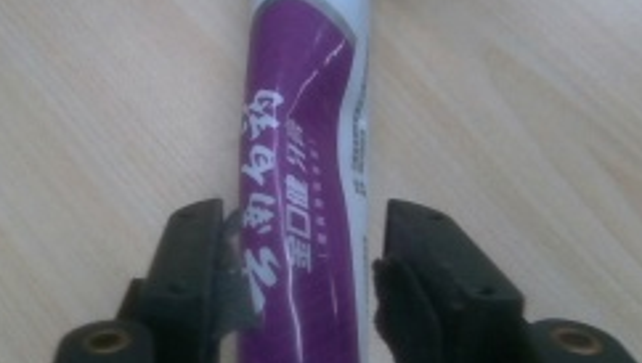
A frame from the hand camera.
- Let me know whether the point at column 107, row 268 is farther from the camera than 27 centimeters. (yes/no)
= No.
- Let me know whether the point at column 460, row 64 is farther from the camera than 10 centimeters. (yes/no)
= Yes.
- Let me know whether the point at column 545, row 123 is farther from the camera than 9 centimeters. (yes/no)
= Yes.
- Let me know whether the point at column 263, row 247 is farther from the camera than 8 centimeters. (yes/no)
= Yes.
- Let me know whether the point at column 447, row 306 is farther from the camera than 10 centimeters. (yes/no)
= No.
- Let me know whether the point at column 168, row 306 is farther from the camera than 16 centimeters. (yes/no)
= No.
